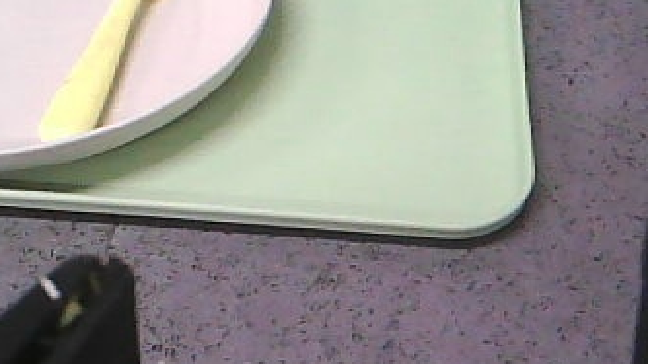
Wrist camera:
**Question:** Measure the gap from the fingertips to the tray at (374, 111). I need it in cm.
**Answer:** Distance is 30.6 centimetres.

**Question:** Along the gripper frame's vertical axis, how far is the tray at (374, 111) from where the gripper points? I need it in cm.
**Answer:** It's 10.1 centimetres down in the gripper's frame.

